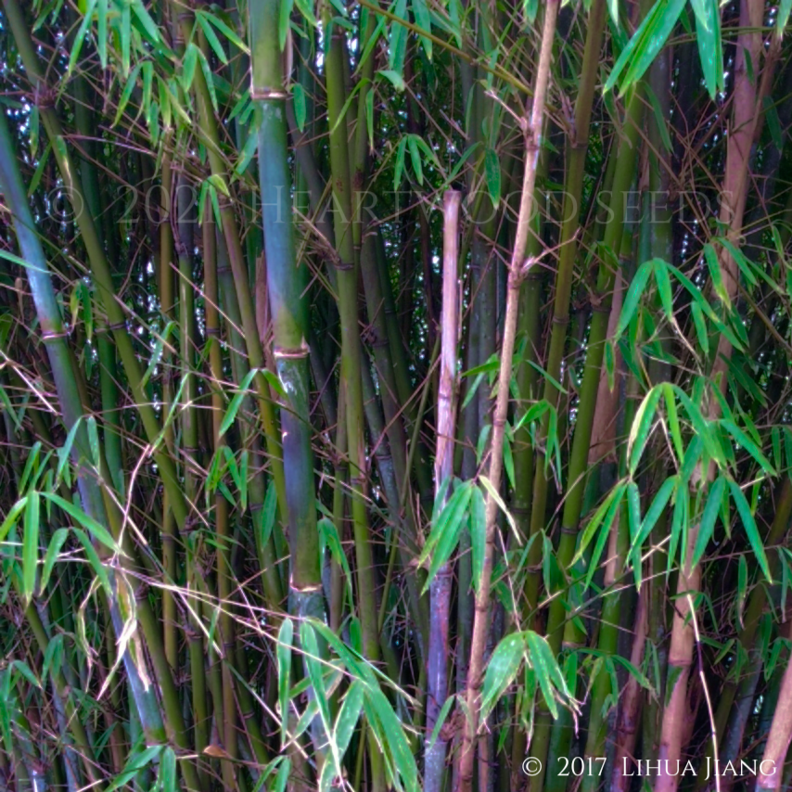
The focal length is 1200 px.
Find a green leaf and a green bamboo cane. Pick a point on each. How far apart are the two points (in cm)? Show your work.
Green leaf: pixel (284, 673), depth ≈ 179.4 cm
Green bamboo cane: pixel (503, 384), depth ≈ 172.1 cm
Offset across the image ≈ 53.7 cm
Depth offset = 179.4 - 172.1 = 7.3 cm
Total distance = sqrt(offset across the image^2 + depth offset^2) = sqrt(53.7^2 + 7.3^2) = 54.2 cm
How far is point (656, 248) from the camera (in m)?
2.182
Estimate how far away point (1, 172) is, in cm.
224.1
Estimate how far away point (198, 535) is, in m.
2.431
